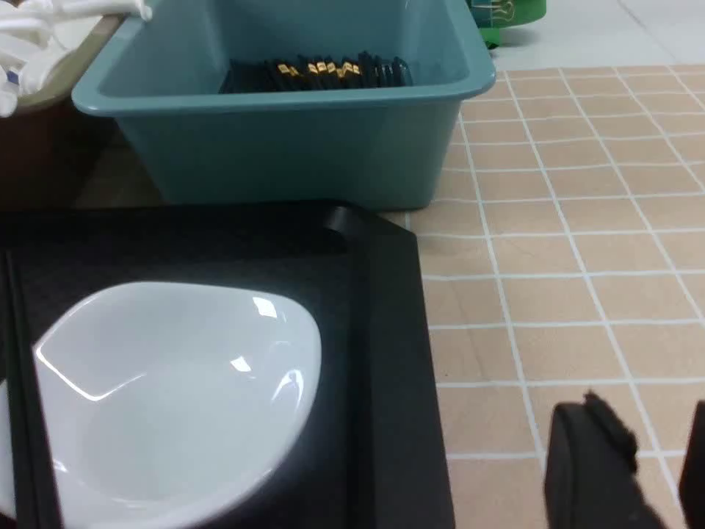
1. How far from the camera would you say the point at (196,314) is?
30.6 cm
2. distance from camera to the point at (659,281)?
34.6 cm
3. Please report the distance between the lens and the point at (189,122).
35.6 cm
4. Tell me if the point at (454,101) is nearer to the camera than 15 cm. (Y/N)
N
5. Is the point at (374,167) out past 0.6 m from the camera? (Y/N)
N
